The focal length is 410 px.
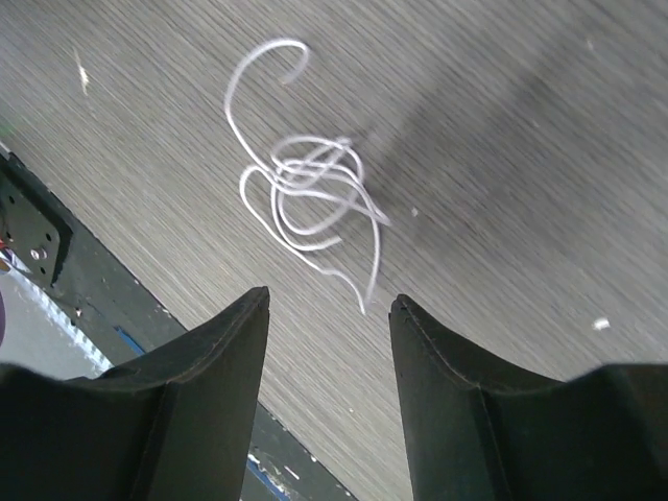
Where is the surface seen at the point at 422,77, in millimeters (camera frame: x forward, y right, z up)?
(145, 31, 61)

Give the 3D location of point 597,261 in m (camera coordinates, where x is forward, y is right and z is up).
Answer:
(0.142, 0.092, -0.004)

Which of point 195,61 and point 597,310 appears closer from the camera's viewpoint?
point 597,310

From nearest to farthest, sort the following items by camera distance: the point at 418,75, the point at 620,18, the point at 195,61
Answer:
the point at 620,18 → the point at 418,75 → the point at 195,61

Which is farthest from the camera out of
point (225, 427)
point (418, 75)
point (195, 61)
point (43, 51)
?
point (43, 51)

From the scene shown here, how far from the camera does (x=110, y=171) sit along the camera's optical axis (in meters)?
0.244

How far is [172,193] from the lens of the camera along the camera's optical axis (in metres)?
0.227

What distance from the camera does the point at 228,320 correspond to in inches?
4.27

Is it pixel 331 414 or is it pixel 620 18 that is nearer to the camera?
pixel 620 18

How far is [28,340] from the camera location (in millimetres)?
399

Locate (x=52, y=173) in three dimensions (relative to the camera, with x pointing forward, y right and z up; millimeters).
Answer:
(273, -191, 52)

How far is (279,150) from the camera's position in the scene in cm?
18.4

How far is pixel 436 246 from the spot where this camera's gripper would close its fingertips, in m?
0.052

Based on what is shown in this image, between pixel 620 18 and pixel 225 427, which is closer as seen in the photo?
pixel 225 427

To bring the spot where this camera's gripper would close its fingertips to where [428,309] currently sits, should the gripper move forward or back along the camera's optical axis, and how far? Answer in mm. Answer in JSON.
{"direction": "forward", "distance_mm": 31}

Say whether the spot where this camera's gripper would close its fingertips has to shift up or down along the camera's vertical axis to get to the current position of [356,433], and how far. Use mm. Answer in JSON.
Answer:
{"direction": "down", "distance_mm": 88}

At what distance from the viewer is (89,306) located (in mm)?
314

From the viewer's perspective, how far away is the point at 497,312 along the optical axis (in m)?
0.166

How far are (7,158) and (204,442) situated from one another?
0.317 metres

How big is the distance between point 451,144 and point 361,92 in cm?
4.0

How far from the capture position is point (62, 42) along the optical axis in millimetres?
221

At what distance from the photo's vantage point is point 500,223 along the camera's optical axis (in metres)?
0.152

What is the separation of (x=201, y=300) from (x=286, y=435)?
0.105m

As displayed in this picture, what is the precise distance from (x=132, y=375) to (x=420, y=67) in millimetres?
131

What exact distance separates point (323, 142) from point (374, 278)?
0.064 meters

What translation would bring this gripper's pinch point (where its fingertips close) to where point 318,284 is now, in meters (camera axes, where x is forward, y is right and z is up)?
(0.055, -0.006, 0.001)

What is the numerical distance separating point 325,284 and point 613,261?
0.392ft
